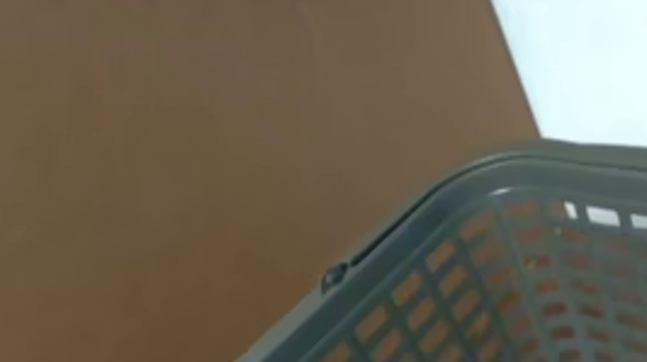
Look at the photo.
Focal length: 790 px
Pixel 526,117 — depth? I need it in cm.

Looks like 85.6 cm.

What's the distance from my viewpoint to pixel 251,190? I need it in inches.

Pixel 251,190 sits about 25.1 in away.

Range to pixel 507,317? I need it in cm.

Somewhere near 58.8 cm.

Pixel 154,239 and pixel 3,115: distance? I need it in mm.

About 134 mm.

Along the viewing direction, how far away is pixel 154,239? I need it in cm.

The camera is 59.0 cm from pixel 154,239.

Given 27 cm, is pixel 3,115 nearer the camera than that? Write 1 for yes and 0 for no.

0

